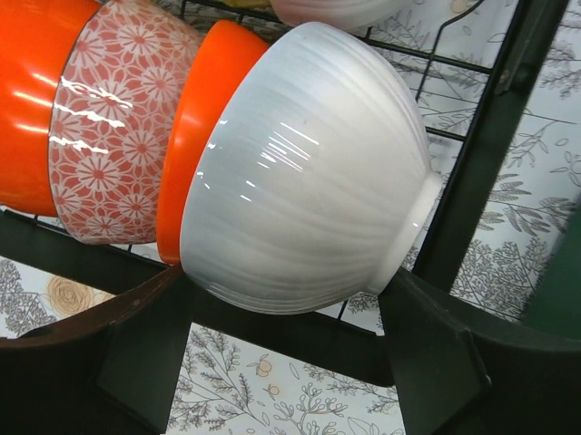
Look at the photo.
width of the white bowl at pixel (x=315, y=186)?
Answer:
7 centimetres
Distance of the white bowl at pixel (x=315, y=186) from the lens?
Answer:
10 centimetres
